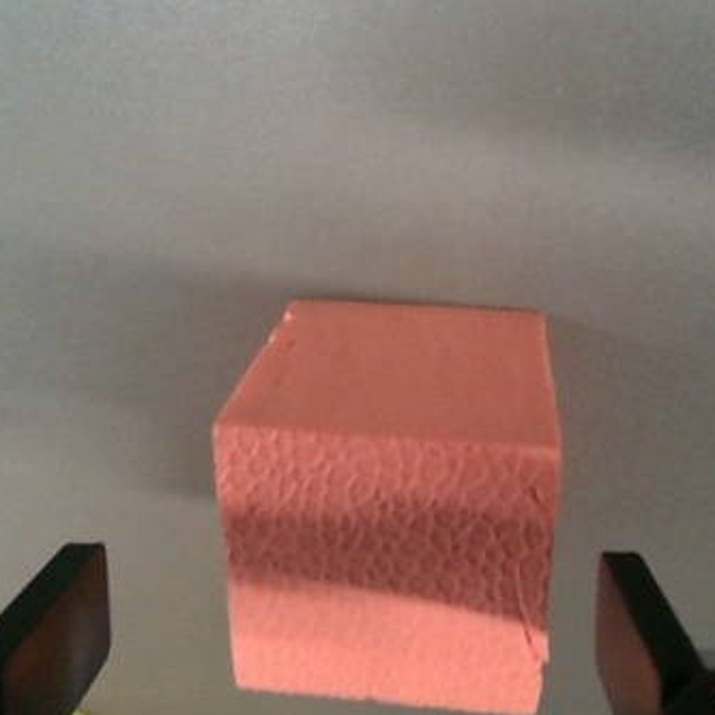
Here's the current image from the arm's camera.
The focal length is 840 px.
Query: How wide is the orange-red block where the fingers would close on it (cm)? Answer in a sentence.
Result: The real width of the orange-red block is roughly 6.0 centimetres.
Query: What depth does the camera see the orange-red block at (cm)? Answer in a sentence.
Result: The orange-red block has a depth from the camera of 14.5 centimetres.
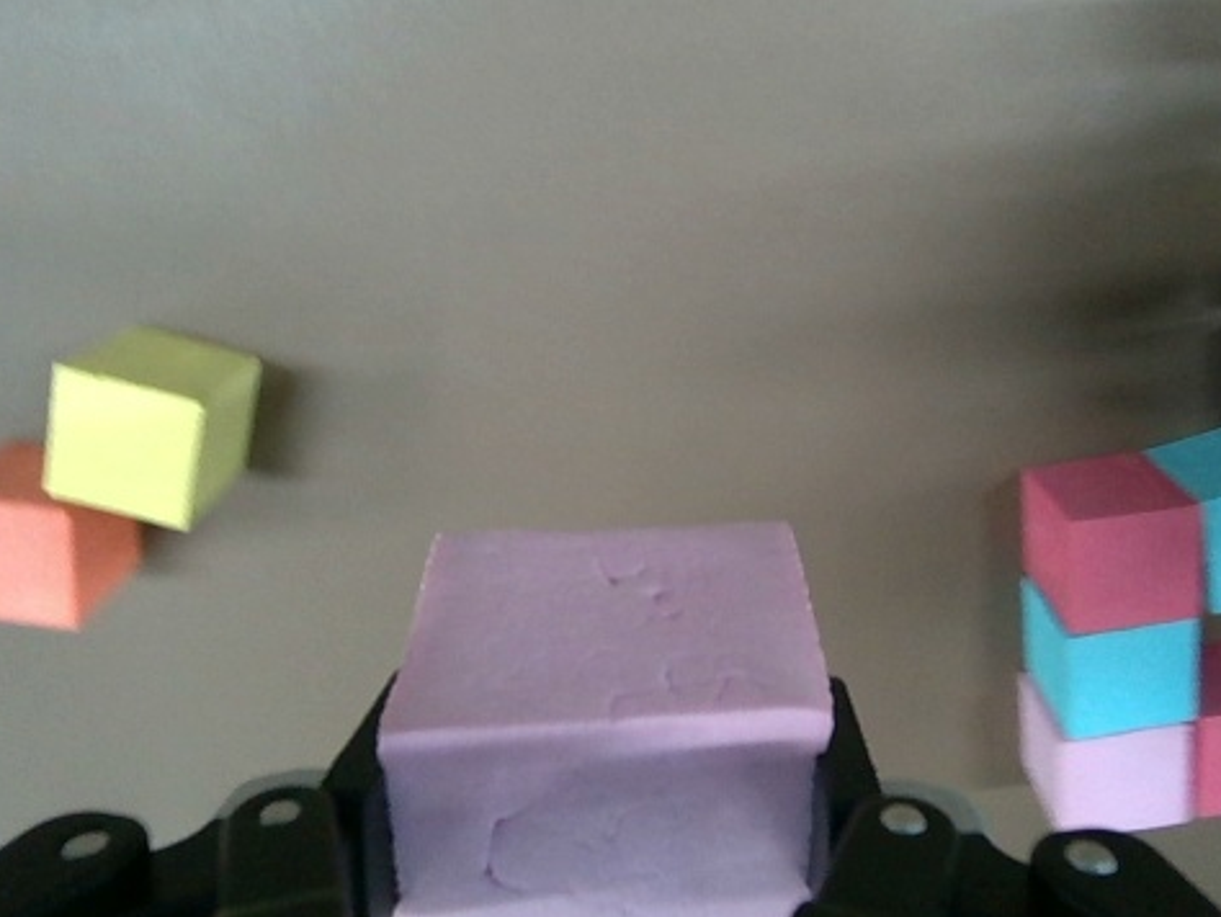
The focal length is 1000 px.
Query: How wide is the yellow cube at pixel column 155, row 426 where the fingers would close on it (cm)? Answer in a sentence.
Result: The real width of the yellow cube at pixel column 155, row 426 is roughly 8.9 centimetres.
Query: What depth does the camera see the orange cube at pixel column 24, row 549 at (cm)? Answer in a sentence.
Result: The orange cube at pixel column 24, row 549 has a depth from the camera of 43.5 centimetres.
